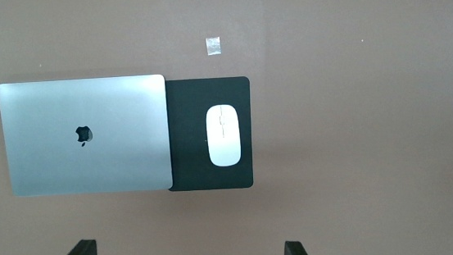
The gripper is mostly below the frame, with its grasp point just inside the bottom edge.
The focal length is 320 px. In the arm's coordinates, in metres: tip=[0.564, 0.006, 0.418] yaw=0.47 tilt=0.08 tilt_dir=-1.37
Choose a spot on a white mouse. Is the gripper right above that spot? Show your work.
White mouse: pixel (224, 145)
Going straight down, the gripper lands at: (210, 124)
Error right in the picture ~ 0.024 m
Error up in the picture ~ -0.039 m
Picture right, in the arm's axes = (cos(yaw), sin(yaw)) = (cos(0.47), sin(0.47)) = (0.892, 0.453)
Picture up, in the arm's axes = (-sin(yaw), cos(yaw)) = (-0.453, 0.892)
Move = error right * picture right + error up * picture up = 0.024 * (0.892, 0.453) + (-0.039) * (-0.453, 0.892) = (0.039, -0.024) m
New position = tip + move = (0.564, 0.006) + (0.039, -0.024) = (0.603, -0.018) m
Length of the move = sqrt(0.039**2 + (-0.024)**2) = 0.046 m
Lined up (within 0.02 m)? 0.046 >= 0.02, so no
